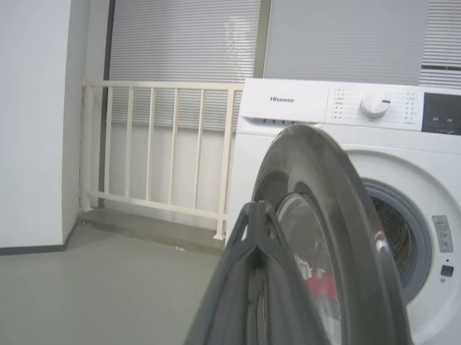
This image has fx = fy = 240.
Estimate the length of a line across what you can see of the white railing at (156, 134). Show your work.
Real span ~ 74.8 cm
Endpoints: (148, 207), (163, 82)
Span in pixels = sqrt((163 - 148)**2 + (207 - 82)**2) = 126 px
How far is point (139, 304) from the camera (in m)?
0.88
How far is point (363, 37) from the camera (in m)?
1.13
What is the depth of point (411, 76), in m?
1.10
